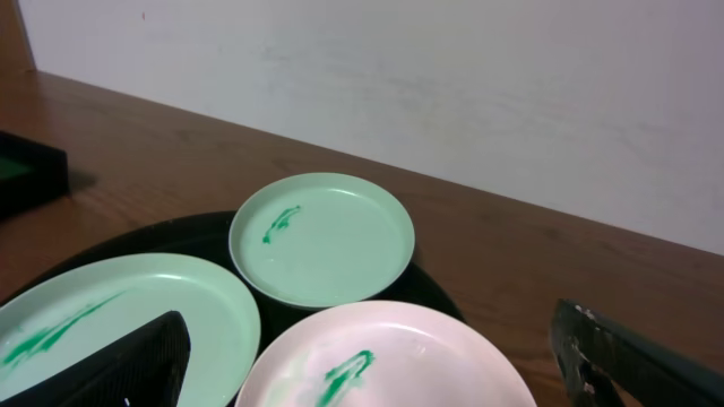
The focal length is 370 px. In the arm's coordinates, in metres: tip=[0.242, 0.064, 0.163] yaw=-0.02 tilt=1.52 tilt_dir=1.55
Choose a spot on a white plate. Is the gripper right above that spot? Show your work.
White plate: pixel (385, 356)
Spot straight below the gripper: below the picture
Offset right in the picture ≈ 0.040 m
Offset up in the picture ≈ 0.127 m
Picture right, in the arm's axes = (cos(yaw), sin(yaw)) = (cos(-0.02), sin(-0.02)) = (1.000, -0.020)
Picture up, in the arm's axes = (-sin(yaw), cos(yaw)) = (0.020, 1.000)
Move = offset right × picture right + offset up × picture up = 0.040 × (1.000, -0.020) + 0.127 × (0.020, 1.000) = (0.043, 0.126) m
Goal = tip + move = (0.242, 0.064) + (0.043, 0.126) = (0.285, 0.190) m
Length of the move = √(0.043² + 0.126²) = 0.133 m
Lined up (within 0.02 m)? 0.133 ≥ 0.02, so no
